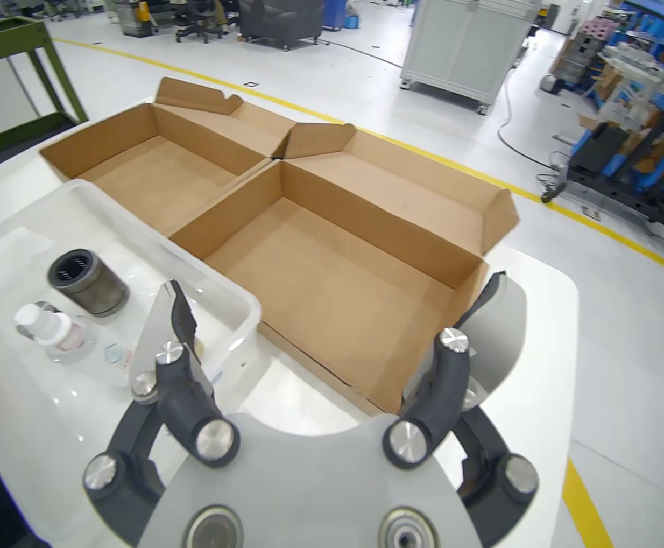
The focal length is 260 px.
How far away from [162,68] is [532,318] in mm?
3651

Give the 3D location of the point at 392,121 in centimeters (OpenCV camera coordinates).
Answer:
(50.6, -128.7, 210.6)

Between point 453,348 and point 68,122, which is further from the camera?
point 68,122

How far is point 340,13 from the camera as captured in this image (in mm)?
3927

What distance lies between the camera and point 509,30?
6.563 ft

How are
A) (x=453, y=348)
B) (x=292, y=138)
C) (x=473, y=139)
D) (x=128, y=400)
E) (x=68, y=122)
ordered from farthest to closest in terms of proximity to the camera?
1. (x=473, y=139)
2. (x=68, y=122)
3. (x=292, y=138)
4. (x=128, y=400)
5. (x=453, y=348)

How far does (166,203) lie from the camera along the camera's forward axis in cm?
40.2

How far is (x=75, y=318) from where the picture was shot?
0.944 ft

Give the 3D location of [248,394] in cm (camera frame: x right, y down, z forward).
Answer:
(-8.8, 12.6, 26.8)

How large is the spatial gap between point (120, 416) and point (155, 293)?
5.61 inches

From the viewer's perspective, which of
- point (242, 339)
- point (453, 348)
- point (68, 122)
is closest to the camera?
point (453, 348)

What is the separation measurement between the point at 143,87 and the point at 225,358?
301.0 cm

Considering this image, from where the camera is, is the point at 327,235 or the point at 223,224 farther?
the point at 327,235

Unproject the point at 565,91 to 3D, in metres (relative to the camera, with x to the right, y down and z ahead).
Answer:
(3.232, -2.498, 3.196)

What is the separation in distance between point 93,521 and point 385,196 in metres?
0.482

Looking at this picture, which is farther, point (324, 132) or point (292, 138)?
point (324, 132)

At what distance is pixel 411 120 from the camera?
7.100 ft

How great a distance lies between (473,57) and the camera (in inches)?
88.99

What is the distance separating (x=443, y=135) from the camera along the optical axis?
204.5 centimetres

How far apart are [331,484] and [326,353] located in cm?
25.1

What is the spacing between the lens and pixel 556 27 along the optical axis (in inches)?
165.12

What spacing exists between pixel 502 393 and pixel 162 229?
0.503 meters

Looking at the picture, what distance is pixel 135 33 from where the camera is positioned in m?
3.232
